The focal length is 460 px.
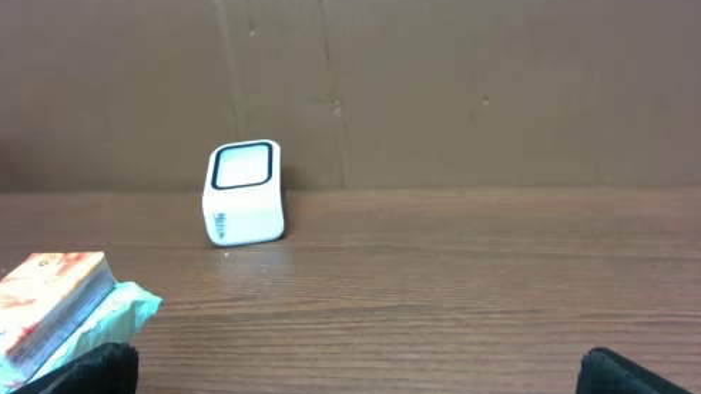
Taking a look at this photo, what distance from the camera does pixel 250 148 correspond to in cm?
59.0

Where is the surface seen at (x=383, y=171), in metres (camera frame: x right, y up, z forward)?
(0.047, 0.036, 0.643)

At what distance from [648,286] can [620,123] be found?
23.1cm

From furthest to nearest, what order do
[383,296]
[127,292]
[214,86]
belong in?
1. [214,86]
2. [383,296]
3. [127,292]

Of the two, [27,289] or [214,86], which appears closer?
[27,289]

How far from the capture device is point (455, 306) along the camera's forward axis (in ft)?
1.306

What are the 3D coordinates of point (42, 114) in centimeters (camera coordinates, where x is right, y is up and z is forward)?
(-49.4, 13.3, 74.5)

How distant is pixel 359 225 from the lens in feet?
1.825

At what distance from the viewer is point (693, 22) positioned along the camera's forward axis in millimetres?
482

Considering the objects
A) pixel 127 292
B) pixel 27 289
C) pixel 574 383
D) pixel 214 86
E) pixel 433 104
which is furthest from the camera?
pixel 214 86

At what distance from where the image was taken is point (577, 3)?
50.1 centimetres

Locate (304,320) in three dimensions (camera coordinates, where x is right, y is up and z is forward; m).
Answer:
(-0.040, -0.108, 0.403)

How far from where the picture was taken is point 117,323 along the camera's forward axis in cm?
26.0

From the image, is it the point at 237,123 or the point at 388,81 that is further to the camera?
the point at 237,123

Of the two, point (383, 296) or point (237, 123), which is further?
point (237, 123)

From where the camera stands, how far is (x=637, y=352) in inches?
12.91

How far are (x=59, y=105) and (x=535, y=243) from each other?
72.3 cm

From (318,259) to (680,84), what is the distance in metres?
0.451

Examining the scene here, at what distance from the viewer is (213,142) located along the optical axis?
69.0 cm

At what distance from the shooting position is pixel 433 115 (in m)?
0.593

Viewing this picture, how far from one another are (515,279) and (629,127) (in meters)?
0.268

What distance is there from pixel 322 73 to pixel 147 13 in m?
0.254

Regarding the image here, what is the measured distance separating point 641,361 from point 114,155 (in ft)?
2.441
